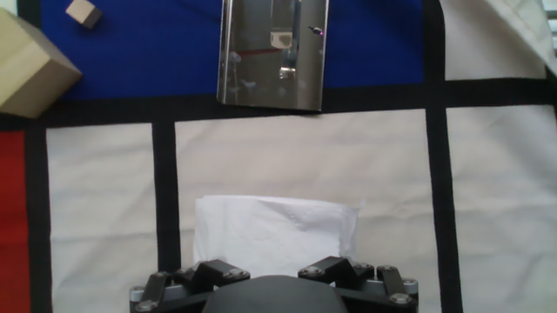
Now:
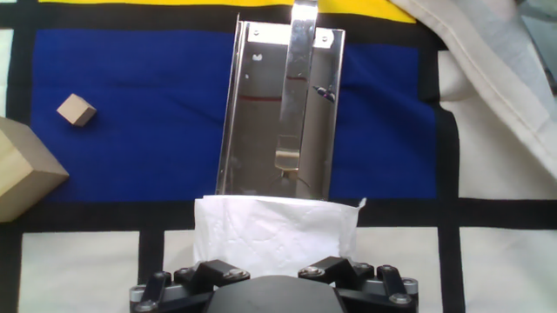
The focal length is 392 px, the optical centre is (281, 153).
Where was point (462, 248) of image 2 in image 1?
[449, 128]
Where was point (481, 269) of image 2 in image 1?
[467, 145]
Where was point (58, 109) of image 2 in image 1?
[67, 10]
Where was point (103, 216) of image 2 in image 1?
[117, 110]
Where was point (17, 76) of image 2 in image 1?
out of view
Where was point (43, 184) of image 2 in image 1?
[59, 79]
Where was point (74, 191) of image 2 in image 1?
[88, 89]
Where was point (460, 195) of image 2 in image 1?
[447, 78]
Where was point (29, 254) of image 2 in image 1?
[53, 148]
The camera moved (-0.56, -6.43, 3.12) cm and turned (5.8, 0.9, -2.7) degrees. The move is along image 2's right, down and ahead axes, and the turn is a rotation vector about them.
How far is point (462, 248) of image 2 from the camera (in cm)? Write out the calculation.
In image 1: (449, 128)
Lens distortion: small
Without the rotation = (449, 128) rotated by (-5.8, -0.9, 2.7) degrees = (442, 175)
Parallax in y = 175 - 248 = -73 px
Pixels from centre = 175 - 153 = 22 px
Depth = (focal length · move down - pixels from centre · move ahead) / parallax = (392 · (-6.43) - 22 · 3.12) / (-73) = (-2520.56 - 68.64) / (-73) = -2589.2 / (-73) = 35.5 cm
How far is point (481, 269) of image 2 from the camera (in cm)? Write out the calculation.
In image 1: (467, 145)
Lens distortion: small
Without the rotation = (467, 145) rotated by (-5.8, -0.9, 2.7) degrees = (460, 193)
Parallax in y = 193 - 269 = -76 px
Pixels from centre = 193 - 153 = 40 px
Depth = (focal length · move down - pixels from centre · move ahead) / parallax = (392 · (-6.43) - 40 · 3.12) / (-76) = (-2520.56 - 124.8) / (-76) = -2645.36 / (-76) = 34.8 cm
